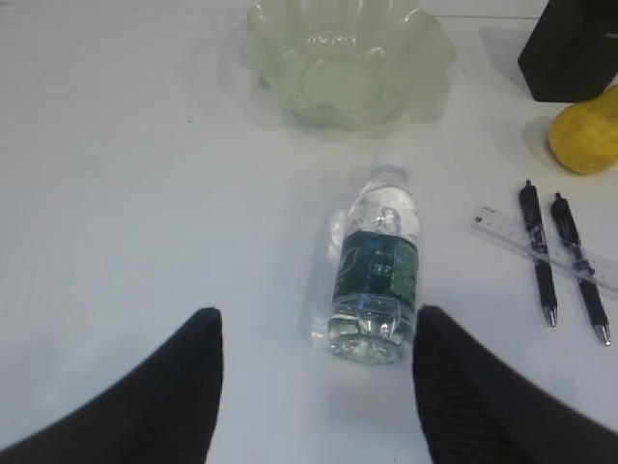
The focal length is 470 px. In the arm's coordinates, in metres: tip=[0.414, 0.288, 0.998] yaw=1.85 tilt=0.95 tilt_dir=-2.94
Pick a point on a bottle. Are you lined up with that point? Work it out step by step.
Bottle: pixel (372, 323)
Going straight down, the gripper lands at: (271, 459)
Gap right in the image ≈ 0.060 m
Gap up in the image ≈ 0.075 m
Image right, in the arm's axes = (cos(yaw), sin(yaw)) = (cos(1.85), sin(1.85)) = (-0.276, 0.961)
Image up, in the arm's axes = (-sin(yaw), cos(yaw)) = (-0.961, -0.276)
Move = gap right · image right + gap up · image up = 0.060 · (-0.276, 0.961) + 0.075 · (-0.961, -0.276) = (-0.089, 0.037) m
Target = tip + move = (0.414, 0.288) + (-0.089, 0.037) = (0.325, 0.325) m
Distance to move = √((-0.089)² + 0.037²) = 0.096 m
Lined up (within 0.02 m)? 0.096 ≥ 0.02, so no
